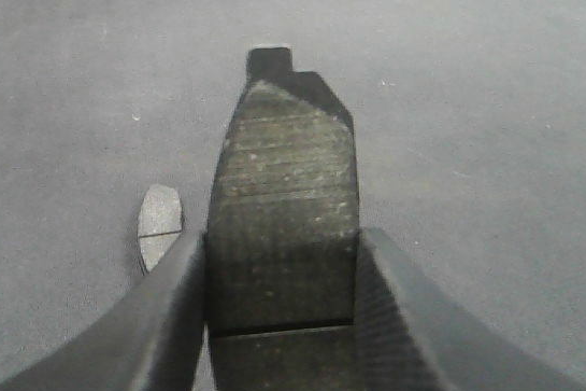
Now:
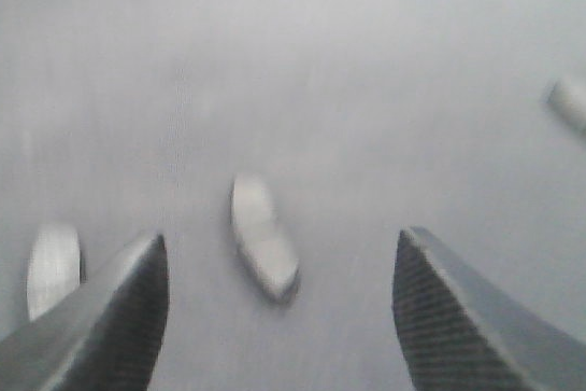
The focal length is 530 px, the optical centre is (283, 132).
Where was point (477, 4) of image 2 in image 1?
[546, 23]
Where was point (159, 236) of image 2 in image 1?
moved
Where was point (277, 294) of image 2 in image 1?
hidden
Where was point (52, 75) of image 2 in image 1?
[155, 65]
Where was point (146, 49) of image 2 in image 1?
[235, 47]
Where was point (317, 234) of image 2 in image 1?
[383, 215]
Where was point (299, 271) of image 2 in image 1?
hidden
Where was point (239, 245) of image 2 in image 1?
hidden
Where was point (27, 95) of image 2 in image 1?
[135, 80]
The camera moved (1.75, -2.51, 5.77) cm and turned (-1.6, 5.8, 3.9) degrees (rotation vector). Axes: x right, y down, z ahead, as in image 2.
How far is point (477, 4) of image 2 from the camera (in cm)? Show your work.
Same point in image 1: (546, 23)
Lens distortion: small
Corrected for the turn = (546, 23) rotated by (1.6, -5.8, -3.9) degrees = (476, -3)
Disparity in y = -3 - 4 = -7 px, too small to triangulate
Depth by eye: about 73.5 cm
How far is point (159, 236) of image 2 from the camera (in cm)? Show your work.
Same point in image 1: it moved, so can't triangulate
Depth by eye: about 12.6 cm
